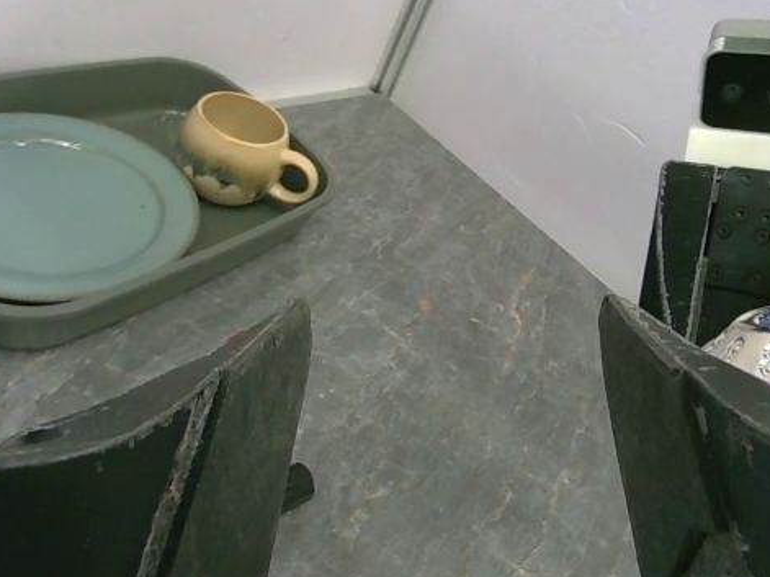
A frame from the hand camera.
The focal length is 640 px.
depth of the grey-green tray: 26.4 inches
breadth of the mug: 4.1 inches
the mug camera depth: 22.5 inches
